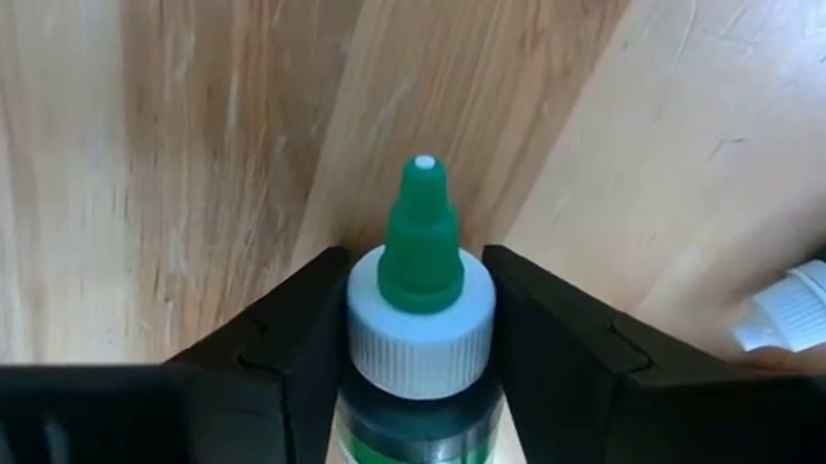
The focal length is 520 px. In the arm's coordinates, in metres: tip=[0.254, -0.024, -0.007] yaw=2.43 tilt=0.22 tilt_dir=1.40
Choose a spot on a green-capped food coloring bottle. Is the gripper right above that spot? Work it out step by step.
Green-capped food coloring bottle: at (420, 308)
Going straight down, the gripper lands at: (419, 271)
Gap right in the image: about -0.004 m
Gap up in the image: about 0.010 m (measured in the arm's xy plane; from this camera angle, the point appears below the landing spot)
Image right, in the arm's axes = (cos(yaw), sin(yaw)) = (cos(2.43), sin(2.43)) = (-0.757, 0.653)
Image up, in the arm's axes = (-sin(yaw), cos(yaw)) = (-0.653, -0.757)
Move = gap right * image right + gap up * image up = -0.004 * (-0.757, 0.653) + 0.010 * (-0.653, -0.757) = (-0.004, -0.010) m
Goal = tip + move = (0.254, -0.024) + (-0.004, -0.010) = (0.250, -0.034) m
Distance to move = sqrt((-0.004)^2 + (-0.010)^2) = 0.011 m
Lined up (within 0.02 m)? 0.011 < 0.02, so yes
